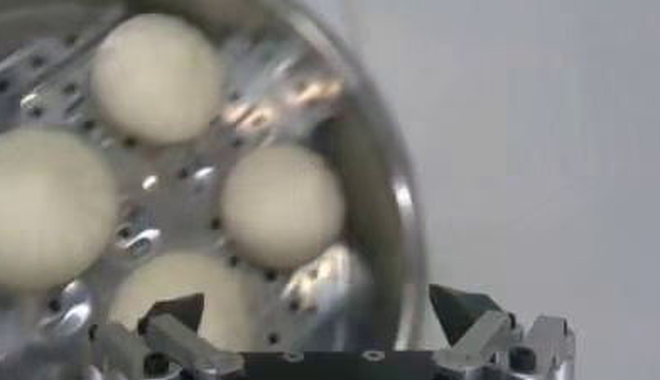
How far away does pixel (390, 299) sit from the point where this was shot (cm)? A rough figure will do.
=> approx. 31 cm
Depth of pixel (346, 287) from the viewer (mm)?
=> approx. 334 mm
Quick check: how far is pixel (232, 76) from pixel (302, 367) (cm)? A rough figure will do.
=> approx. 23 cm
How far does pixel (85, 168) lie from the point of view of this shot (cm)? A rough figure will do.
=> approx. 25 cm
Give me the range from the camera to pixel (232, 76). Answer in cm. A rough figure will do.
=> approx. 35 cm
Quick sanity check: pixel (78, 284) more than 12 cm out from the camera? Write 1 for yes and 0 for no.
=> 1
